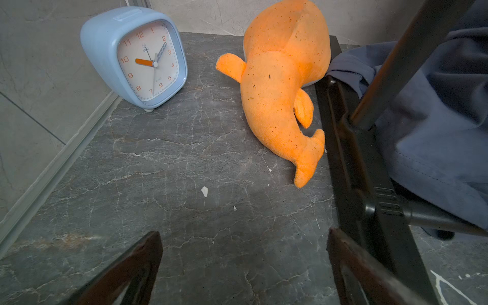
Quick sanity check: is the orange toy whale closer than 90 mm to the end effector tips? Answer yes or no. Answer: no
